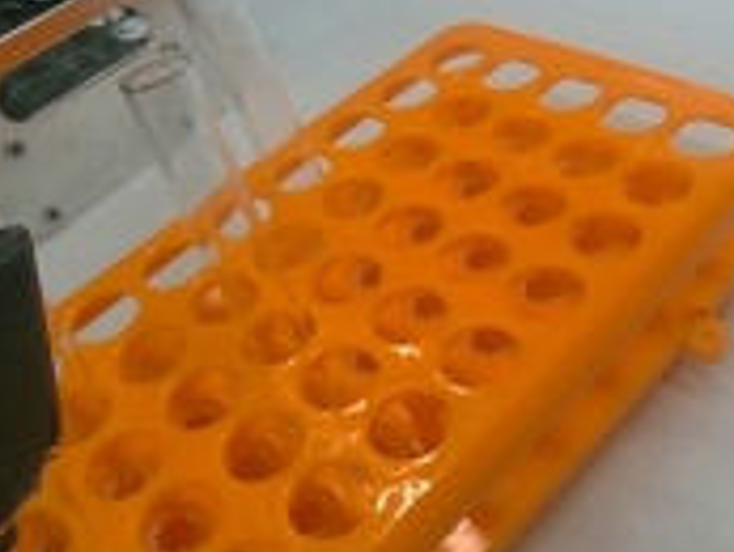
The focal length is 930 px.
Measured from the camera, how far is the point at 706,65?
338 millimetres

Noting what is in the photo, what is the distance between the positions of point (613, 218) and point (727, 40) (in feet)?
0.550

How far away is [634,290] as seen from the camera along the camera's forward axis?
0.675 feet

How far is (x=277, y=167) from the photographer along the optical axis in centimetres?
27.0

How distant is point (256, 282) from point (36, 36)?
0.504ft

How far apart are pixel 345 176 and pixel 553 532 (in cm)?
11.0

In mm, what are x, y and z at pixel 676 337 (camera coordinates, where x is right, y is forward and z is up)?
(79, 229, -16)

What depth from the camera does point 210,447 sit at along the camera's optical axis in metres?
0.201

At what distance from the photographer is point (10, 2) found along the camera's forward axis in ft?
1.112

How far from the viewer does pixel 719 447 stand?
0.735 feet

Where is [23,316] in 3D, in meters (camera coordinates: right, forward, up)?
(-0.030, 0.083, -0.004)

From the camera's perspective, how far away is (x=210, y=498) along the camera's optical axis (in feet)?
0.636

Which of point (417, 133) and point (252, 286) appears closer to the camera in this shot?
point (252, 286)

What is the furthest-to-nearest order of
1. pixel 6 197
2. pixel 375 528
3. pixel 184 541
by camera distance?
pixel 6 197 → pixel 184 541 → pixel 375 528

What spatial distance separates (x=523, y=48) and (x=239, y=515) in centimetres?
17.2

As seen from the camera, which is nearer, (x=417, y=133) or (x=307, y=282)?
(x=307, y=282)

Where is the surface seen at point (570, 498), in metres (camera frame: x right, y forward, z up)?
(0.050, 0.224, -0.055)

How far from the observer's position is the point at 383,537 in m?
0.175

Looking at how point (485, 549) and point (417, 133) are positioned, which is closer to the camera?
point (485, 549)

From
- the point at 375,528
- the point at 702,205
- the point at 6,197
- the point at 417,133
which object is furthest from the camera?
the point at 6,197

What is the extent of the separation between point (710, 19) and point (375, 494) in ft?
0.881

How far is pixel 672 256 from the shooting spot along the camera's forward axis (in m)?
0.211

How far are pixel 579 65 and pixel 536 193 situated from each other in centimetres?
5.7
